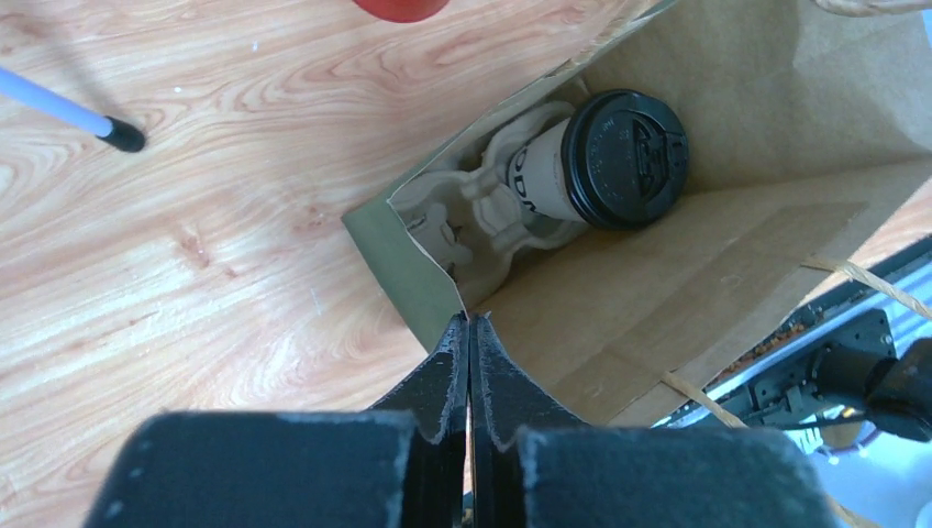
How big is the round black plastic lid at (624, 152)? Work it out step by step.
Physical size ≈ 8.3 cm
Edge pixels: (624, 90), (624, 228)
Size in pixels = 228 − 90 = 138 px
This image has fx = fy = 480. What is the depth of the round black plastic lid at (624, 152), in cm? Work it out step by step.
Depth = focal length × physical size / size in pixels = 480 × 8.3 / 138 = 28.9 cm
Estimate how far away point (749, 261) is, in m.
0.204
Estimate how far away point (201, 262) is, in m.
0.358
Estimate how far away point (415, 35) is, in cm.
39.0
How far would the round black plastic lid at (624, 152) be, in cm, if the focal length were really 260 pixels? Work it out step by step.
Depth = focal length × physical size / size in pixels = 260 × 8.3 / 138 = 15.6 cm
